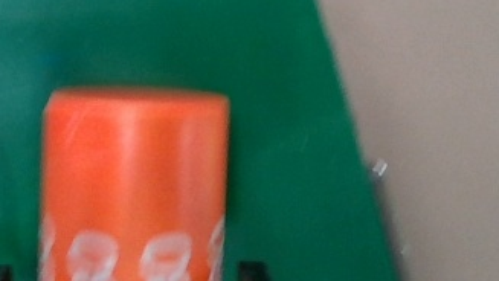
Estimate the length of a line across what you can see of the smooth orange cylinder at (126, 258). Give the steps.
Actual size ≈ 4.3 cm
Opposite edges: (40, 256), (222, 261)
Size in pixels = √((222 − 40)² + (261 − 256)²) = 182 px
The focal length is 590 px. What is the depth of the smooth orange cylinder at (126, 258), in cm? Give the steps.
Depth = focal length × actual size / size in pixels = 590 × 4.3 / 182 = 13.9 cm
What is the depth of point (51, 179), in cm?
13.8
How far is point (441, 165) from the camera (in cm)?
26.4
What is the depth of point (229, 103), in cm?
17.5
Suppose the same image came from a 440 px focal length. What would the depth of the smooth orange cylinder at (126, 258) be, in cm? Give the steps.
Depth = focal length × actual size / size in pixels = 440 × 4.3 / 182 = 10.4 cm
